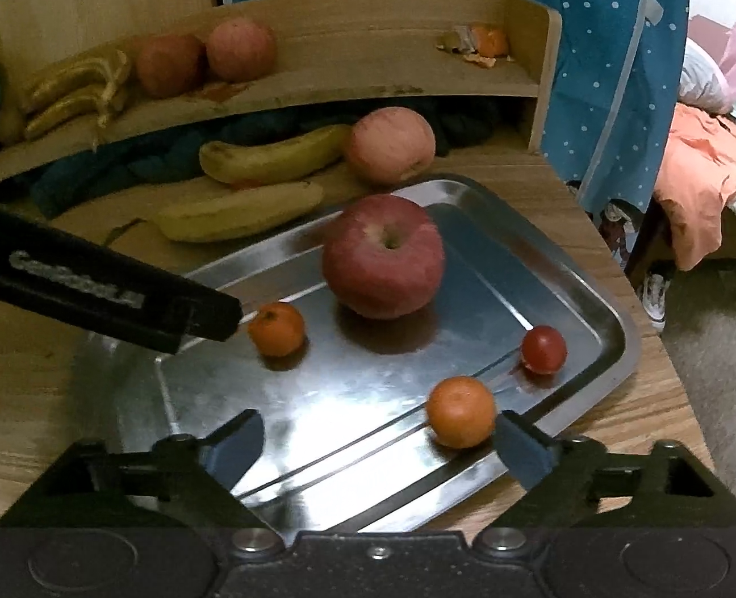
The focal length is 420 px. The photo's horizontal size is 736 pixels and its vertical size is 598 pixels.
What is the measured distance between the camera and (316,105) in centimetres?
33.9

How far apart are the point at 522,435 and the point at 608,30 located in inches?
16.77

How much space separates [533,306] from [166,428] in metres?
0.218

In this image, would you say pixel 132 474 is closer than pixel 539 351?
Yes

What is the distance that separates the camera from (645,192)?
0.442 meters

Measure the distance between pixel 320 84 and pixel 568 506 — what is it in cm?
34.6

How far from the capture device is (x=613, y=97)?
376 mm

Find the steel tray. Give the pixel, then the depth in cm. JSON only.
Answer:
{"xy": [591, 286], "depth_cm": 23.0}

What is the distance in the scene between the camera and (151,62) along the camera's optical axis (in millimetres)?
302

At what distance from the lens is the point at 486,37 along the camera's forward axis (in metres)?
0.347

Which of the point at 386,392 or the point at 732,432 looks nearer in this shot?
the point at 386,392

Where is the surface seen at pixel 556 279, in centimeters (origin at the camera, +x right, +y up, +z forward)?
(11.6, 1.3, 24.5)

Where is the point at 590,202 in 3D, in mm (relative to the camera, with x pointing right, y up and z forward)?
(299, 133, 507)

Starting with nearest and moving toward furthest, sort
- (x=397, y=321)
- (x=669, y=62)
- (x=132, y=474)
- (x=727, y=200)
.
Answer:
(x=132, y=474), (x=397, y=321), (x=669, y=62), (x=727, y=200)

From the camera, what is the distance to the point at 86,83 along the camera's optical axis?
1.063 ft

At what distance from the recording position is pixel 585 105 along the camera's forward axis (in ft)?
1.315

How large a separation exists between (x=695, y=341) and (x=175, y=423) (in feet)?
4.600

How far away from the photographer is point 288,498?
175mm
